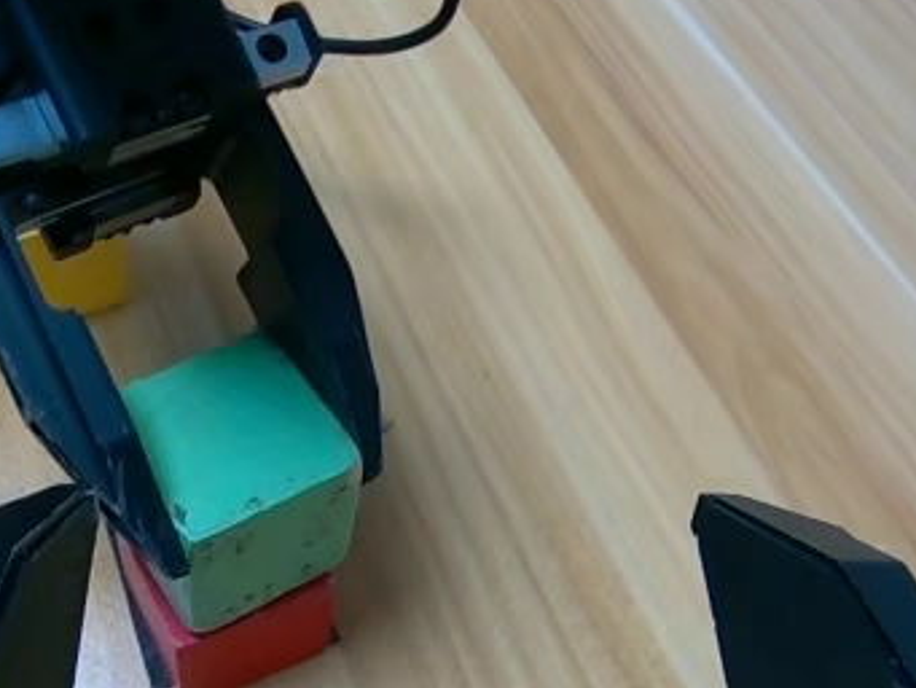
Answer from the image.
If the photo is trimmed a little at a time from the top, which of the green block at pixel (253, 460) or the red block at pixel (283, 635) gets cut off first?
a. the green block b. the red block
a. the green block
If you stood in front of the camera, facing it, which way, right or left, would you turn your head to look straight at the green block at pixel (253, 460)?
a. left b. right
b. right
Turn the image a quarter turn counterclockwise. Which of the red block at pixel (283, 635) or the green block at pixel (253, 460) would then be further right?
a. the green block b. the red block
b. the red block
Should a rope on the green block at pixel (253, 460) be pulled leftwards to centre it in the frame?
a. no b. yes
a. no
